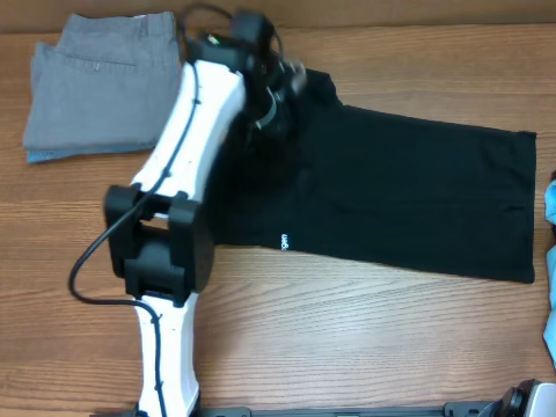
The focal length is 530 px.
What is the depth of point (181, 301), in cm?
56.4
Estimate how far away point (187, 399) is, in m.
0.670
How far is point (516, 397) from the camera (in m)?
0.706
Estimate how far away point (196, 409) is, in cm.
70.7
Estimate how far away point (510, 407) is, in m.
0.706
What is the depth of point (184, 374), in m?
0.657
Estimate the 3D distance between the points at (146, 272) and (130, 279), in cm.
2.3
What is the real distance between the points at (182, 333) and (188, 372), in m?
0.084
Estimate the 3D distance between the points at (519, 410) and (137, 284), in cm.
51.4
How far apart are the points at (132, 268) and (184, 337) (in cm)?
12.3
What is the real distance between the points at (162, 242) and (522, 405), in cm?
50.6
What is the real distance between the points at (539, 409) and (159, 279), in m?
0.481
